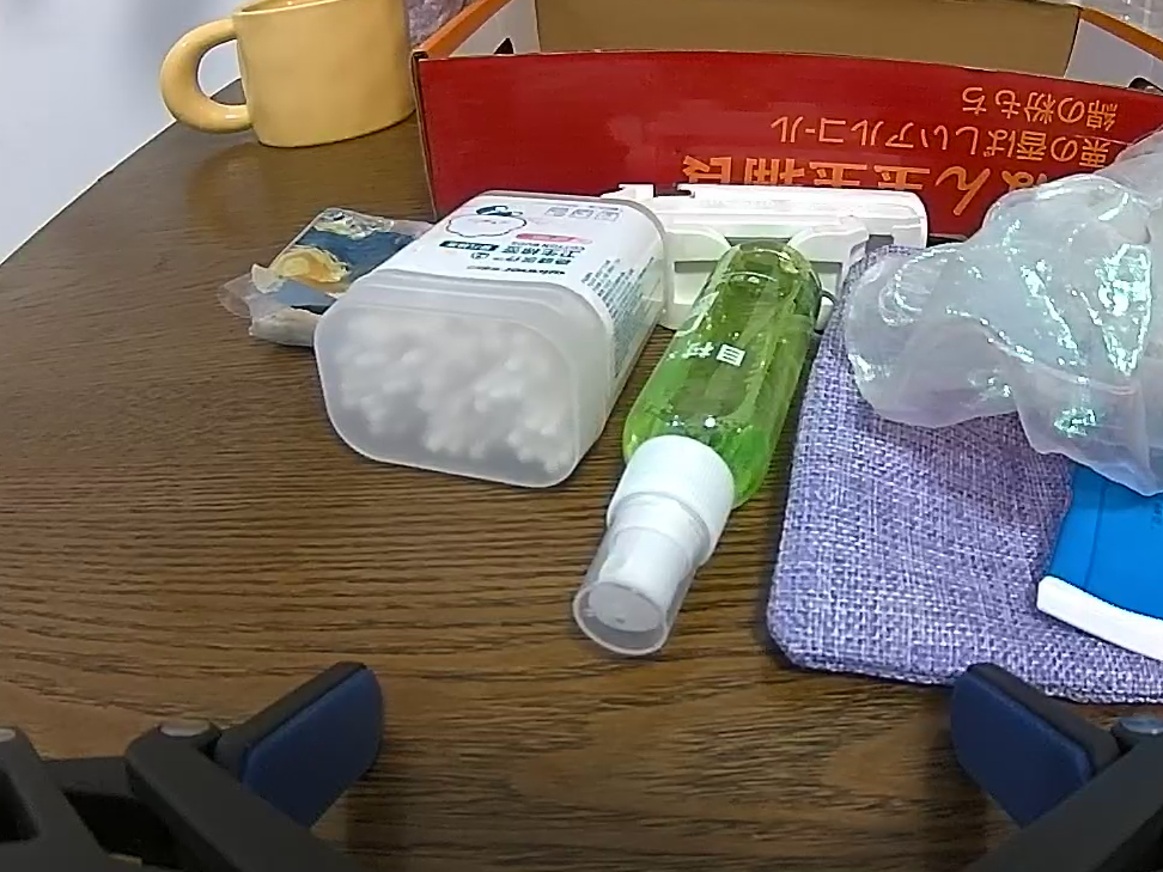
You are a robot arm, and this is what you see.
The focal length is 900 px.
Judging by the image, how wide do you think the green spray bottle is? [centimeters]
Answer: 3.0 centimetres
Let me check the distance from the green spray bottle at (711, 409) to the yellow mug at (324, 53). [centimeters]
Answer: 33.6 centimetres
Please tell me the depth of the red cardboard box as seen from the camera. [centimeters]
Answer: 25.6 centimetres
